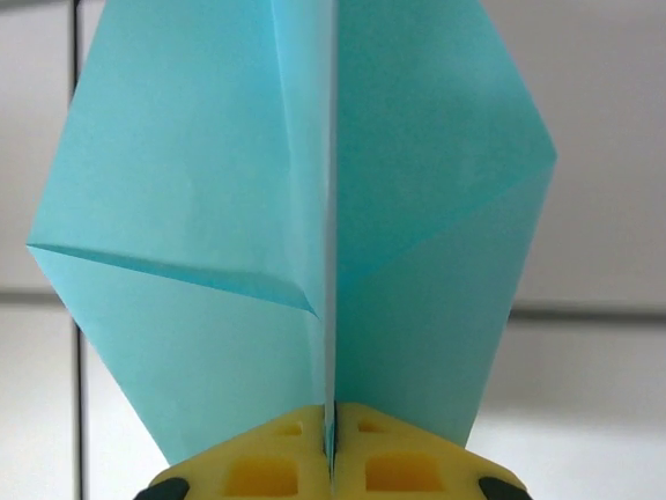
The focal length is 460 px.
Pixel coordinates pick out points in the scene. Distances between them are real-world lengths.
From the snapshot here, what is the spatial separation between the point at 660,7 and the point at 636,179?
4.1 cm

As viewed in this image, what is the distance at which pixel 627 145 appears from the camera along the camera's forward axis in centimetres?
11.2

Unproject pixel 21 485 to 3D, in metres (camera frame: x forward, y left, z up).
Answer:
(0.152, 0.108, -0.082)

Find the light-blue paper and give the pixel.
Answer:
(206, 211)

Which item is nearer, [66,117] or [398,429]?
[398,429]

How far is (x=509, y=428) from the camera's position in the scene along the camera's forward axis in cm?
11.8

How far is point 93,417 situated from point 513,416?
13.0 cm

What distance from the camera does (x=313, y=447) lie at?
0.071m

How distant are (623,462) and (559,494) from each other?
1.8 cm

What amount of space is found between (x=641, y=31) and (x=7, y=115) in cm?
19.0

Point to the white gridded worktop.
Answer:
(611, 153)

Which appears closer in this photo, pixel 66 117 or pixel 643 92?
pixel 643 92

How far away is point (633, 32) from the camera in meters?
0.112

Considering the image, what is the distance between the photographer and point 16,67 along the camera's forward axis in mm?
152

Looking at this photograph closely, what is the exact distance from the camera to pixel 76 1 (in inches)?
5.77

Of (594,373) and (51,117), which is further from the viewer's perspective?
(51,117)

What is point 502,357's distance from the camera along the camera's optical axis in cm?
11.9

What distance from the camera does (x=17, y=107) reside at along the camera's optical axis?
0.152 m

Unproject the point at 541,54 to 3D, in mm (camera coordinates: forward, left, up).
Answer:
(117, -52, 49)
